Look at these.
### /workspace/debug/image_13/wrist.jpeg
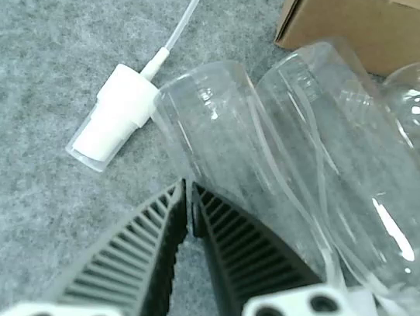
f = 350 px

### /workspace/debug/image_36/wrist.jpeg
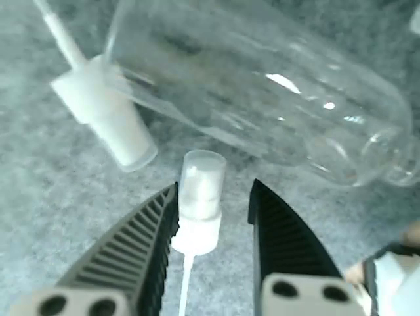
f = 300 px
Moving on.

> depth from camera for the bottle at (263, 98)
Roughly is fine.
12 centimeters
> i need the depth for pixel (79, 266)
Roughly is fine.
9 centimeters
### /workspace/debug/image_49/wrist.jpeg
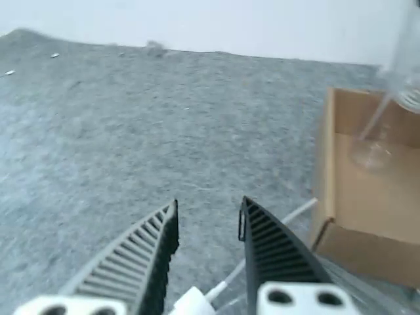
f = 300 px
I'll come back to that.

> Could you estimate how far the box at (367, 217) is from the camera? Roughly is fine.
22 centimeters
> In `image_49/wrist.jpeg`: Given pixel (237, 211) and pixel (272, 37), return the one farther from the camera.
Pixel (272, 37)
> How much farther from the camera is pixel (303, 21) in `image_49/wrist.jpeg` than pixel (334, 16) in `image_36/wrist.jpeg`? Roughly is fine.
25 centimeters
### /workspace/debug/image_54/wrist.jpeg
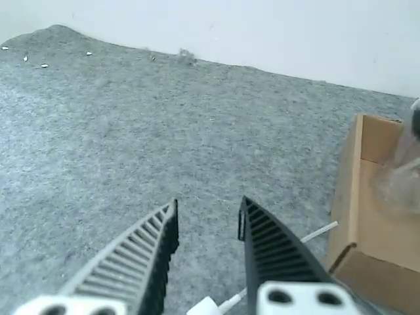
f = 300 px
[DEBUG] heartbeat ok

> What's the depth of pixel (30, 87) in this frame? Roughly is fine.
33 centimeters
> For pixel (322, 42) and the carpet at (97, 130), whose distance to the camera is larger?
Pixel (322, 42)
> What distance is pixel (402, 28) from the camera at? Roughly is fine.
38 centimeters
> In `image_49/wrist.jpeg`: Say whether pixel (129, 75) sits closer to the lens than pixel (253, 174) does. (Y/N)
N
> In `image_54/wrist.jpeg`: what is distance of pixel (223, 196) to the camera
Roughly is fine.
24 centimeters
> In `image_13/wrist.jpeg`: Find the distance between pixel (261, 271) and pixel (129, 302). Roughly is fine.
3 centimeters
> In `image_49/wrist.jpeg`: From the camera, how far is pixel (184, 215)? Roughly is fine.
22 centimeters
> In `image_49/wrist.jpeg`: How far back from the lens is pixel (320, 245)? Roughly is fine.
18 centimeters
